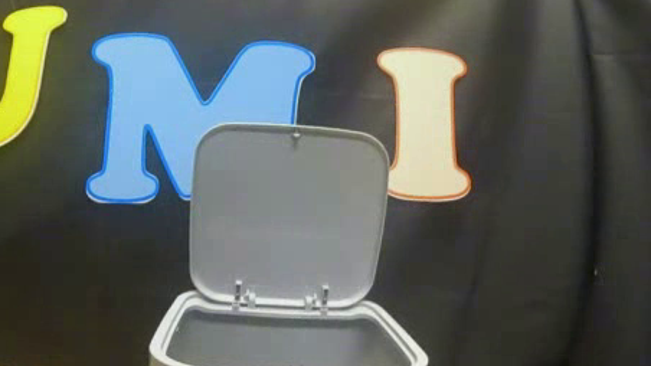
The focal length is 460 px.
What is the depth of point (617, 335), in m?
0.66
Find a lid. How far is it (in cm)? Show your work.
Pixel: (287, 211)
Edge pixels: (190, 208), (382, 223)
Span in pixels = √((382 - 190)² + (223 - 208)²) = 193 px
Physical span ≈ 19.7 cm
Depth = focal length × physical span / span in pixels = 460 × 19.7 / 193 = 47.0 cm
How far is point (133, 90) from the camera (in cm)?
67.6
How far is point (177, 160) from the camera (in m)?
0.70
